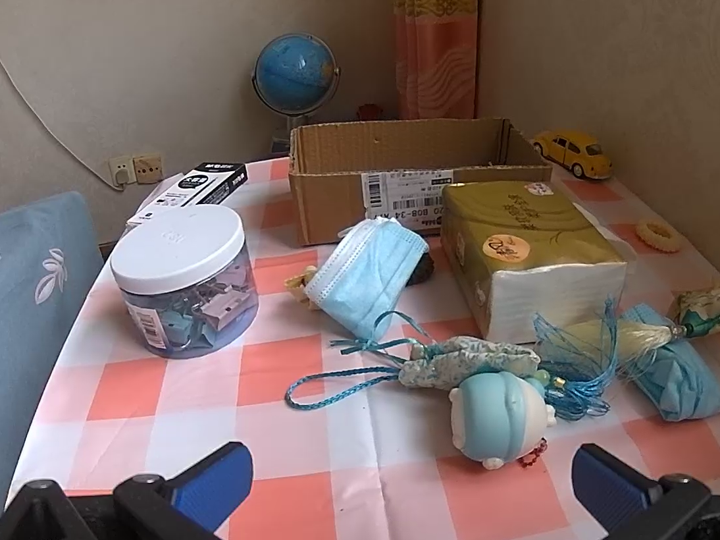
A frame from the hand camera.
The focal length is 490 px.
**Question:** If both were identical tools, which would look larger to this wrist camera, the blue mask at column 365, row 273 or the yellow toy car?
Options: the blue mask | the yellow toy car
**Answer:** the blue mask

**Question:** Which side, left or right, should the arm veer to avoid clipping the yellow toy car?
Options: left | right
**Answer:** left

**Question:** Would the claim that the yellow toy car is smaller than the globe be incorrect for the real objects?
Options: yes | no
**Answer:** no

**Question:** If I add a logo on one half, which half keeps it off the yellow toy car, right or left?
Options: right | left
**Answer:** left

**Question:** Suppose the right arm holds the blue mask and the left arm holds the globe, each across its width. Which arm has its fingers closer together, right arm or left arm?
Options: left arm | right arm
**Answer:** right arm

**Question:** From the camera's view, which side of the pale blue round soft toy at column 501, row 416 faces away from the globe, right or left, so a sideways reach there won't hit the globe?
Options: left | right
**Answer:** right

